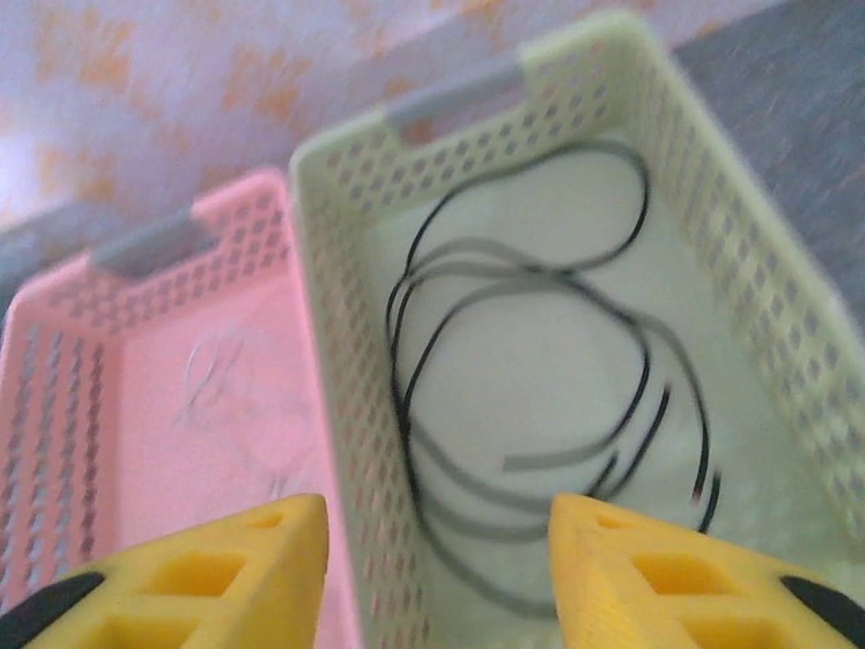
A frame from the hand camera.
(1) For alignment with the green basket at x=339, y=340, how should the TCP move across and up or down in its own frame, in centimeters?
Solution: left 5.2 cm, down 5.9 cm
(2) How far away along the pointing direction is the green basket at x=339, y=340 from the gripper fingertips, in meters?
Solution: 0.178 m
